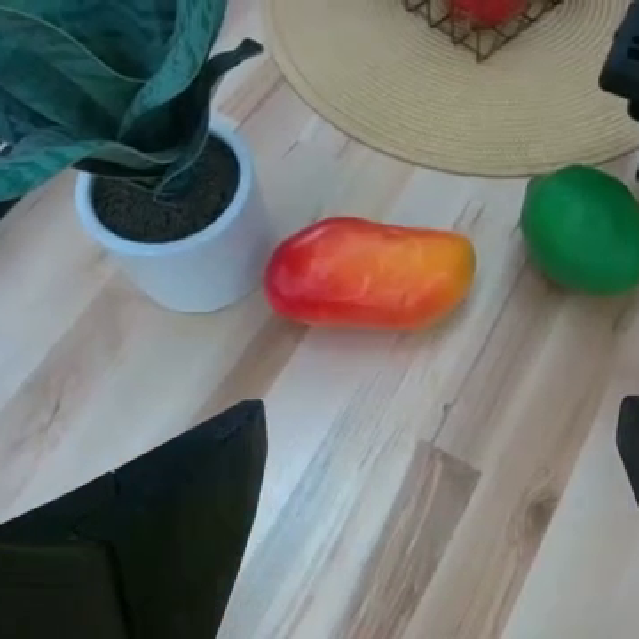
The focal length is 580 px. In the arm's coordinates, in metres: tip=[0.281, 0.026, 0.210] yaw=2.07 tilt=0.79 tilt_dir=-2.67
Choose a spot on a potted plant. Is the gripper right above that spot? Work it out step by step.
Potted plant: at (107, 71)
Where the gripper would land: (399, 534)
Offset right in the picture ≈ -0.113 m
Offset up in the picture ≈ 0.144 m
Picture right, in the arm's axes = (cos(yaw), sin(yaw)) = (cos(2.07), sin(2.07)) = (-0.479, 0.878)
Picture up, in the arm's axes = (-sin(yaw), cos(yaw)) = (-0.878, -0.479)
Move = offset right × picture right + offset up × picture up = -0.113 × (-0.479, 0.878) + 0.144 × (-0.878, -0.479) = (-0.072, -0.168) m
Target = tip + move = (0.281, 0.026) + (-0.072, -0.168) = (0.209, -0.142) m
Length of the move = √((-0.072)² + (-0.168)²) = 0.183 m
Lined up (within 0.02 m)? 0.183 ≥ 0.02, so no
